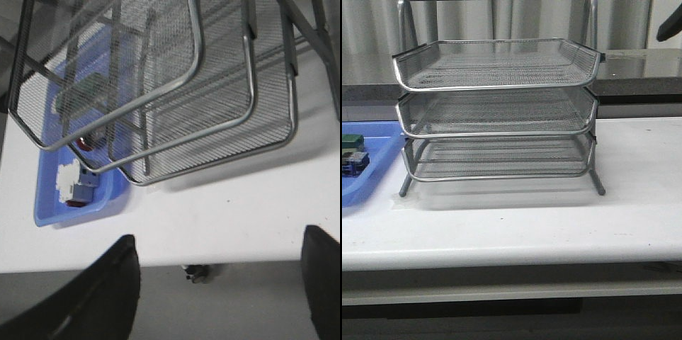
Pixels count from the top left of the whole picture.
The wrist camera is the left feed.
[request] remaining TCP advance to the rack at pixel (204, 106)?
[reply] 29.5 cm
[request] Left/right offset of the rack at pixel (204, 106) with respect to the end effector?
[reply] 1.5 cm to the left
